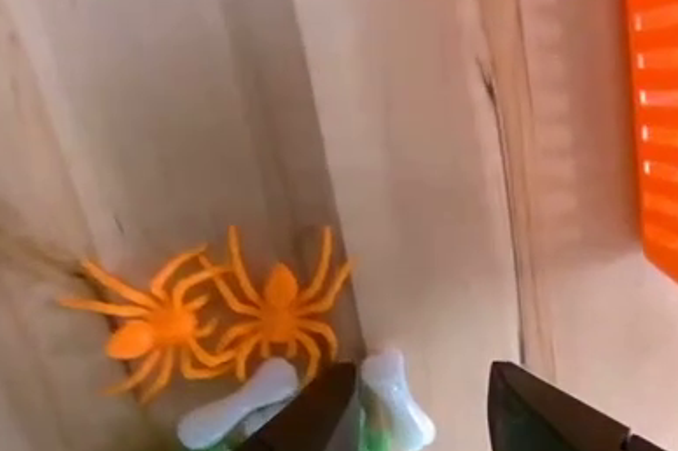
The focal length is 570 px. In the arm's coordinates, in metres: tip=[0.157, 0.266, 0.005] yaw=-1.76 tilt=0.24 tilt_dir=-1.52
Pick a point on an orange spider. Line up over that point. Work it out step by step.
Orange spider: at (163, 334)
Where the gripper would land: (413, 358)
Offset right in the image: about -0.049 m
Offset up in the image: about 0.011 m
Image right, in the arm's axes = (cos(yaw), sin(yaw)) = (cos(-1.76), sin(-1.76)) = (-0.188, -0.982)
Image up, in the arm's axes = (-sin(yaw), cos(yaw)) = (0.982, -0.188)
Move = offset right * image right + offset up * image up = -0.049 * (-0.188, -0.982) + 0.011 * (0.982, -0.188) = (0.020, 0.046) m
New position = tip + move = (0.157, 0.266) + (0.020, 0.046) = (0.177, 0.312) m
Length of the move = sqrt(0.020^2 + 0.046^2) = 0.050 m
Lined up before moving (within 0.02 m)? 0.050 >= 0.02, so no
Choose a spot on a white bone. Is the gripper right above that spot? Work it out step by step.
White bone: at (271, 385)
Where the gripper would land: (413, 358)
Offset right in the image: about -0.030 m
Offset up in the image: about -0.001 m
Image right, in the arm's axes = (cos(yaw), sin(yaw)) = (cos(-1.76), sin(-1.76)) = (-0.188, -0.982)
Image up, in the arm's axes = (-sin(yaw), cos(yaw)) = (0.982, -0.188)
Move = offset right * image right + offset up * image up = -0.030 * (-0.188, -0.982) + (-0.001) * (0.982, -0.188) = (0.005, 0.030) m
New position = tip + move = (0.157, 0.266) + (0.005, 0.030) = (0.162, 0.296) m
Length of the move = sqrt(0.005^2 + 0.030^2) = 0.030 m
Lined up (within 0.02 m)? 0.030 >= 0.02, so no
